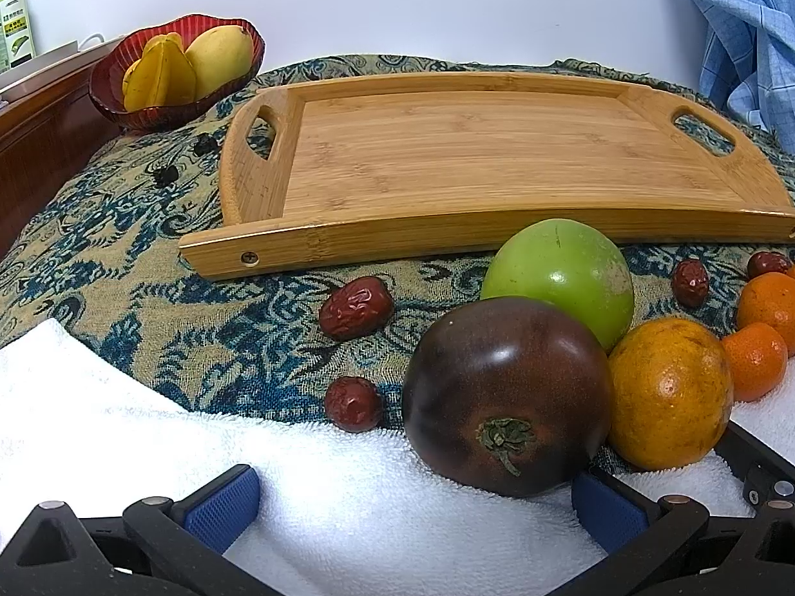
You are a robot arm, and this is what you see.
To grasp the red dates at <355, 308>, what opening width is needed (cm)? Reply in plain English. Measured across, the red dates at <355, 308> comes to 2.1 centimetres.
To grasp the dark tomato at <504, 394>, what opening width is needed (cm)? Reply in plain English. Measured across, the dark tomato at <504, 394> comes to 6.1 centimetres.
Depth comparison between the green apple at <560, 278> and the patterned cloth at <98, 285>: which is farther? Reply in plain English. From the camera's viewpoint, the farther of the green apple at <560, 278> and the patterned cloth at <98, 285> is the patterned cloth.
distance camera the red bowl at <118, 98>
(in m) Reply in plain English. The distance from the camera to the red bowl at <118, 98> is 0.417 metres.
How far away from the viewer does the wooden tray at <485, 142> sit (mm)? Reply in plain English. The wooden tray at <485, 142> is at a depth of 303 millimetres.
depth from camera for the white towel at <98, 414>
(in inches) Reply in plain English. Seen from the camera, the white towel at <98, 414> lies at a depth of 6.3 inches.
